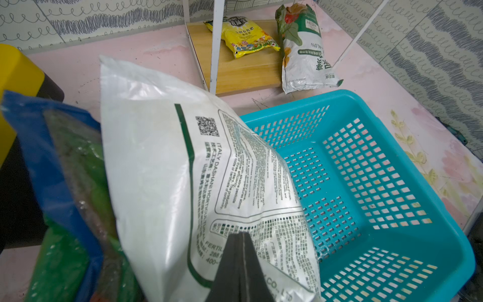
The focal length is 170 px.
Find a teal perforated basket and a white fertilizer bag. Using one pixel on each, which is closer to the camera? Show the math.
Teal perforated basket: pixel (393, 247), depth ≈ 25.6 cm
White fertilizer bag: pixel (200, 181), depth ≈ 10.0 cm
Depths: 10.0 < 25.6
Closer: white fertilizer bag
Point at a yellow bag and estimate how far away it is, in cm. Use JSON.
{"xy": [245, 38], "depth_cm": 35.5}
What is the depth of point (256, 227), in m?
0.134
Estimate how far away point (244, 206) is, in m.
0.125
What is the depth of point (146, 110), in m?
0.098
